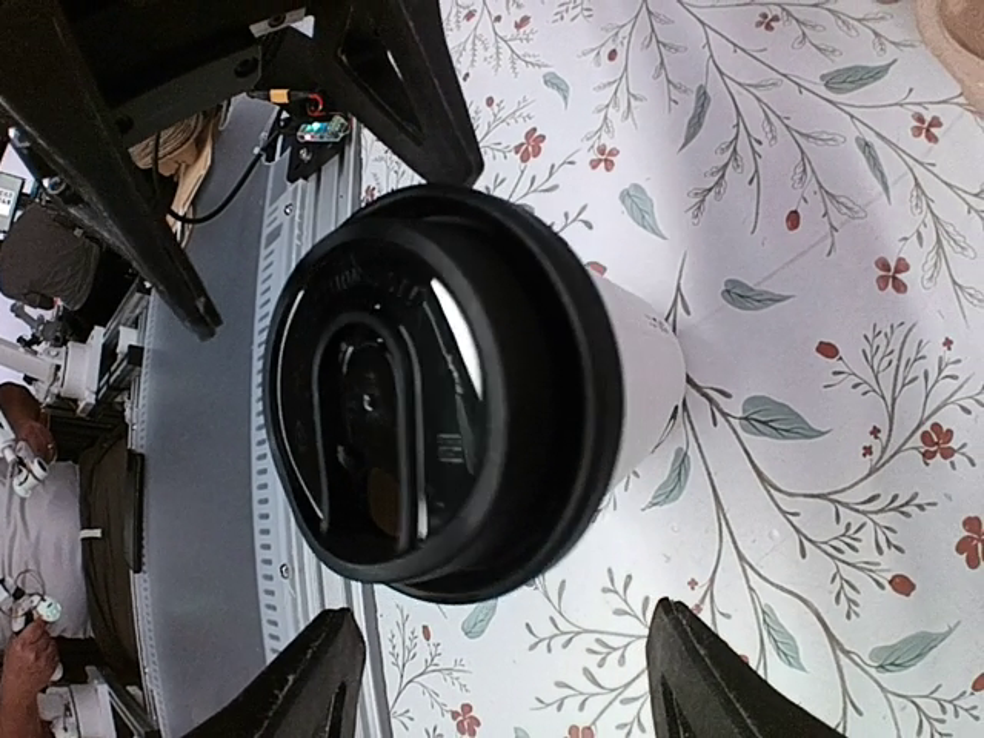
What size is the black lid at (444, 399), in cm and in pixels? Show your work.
Real span ≈ 7.8 cm
Opposite edges: (444, 186), (444, 600)
Apparent span = 600 - 186 = 414 px
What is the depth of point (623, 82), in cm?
22.1
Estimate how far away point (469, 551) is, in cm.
8.1
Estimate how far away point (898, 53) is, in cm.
14.0
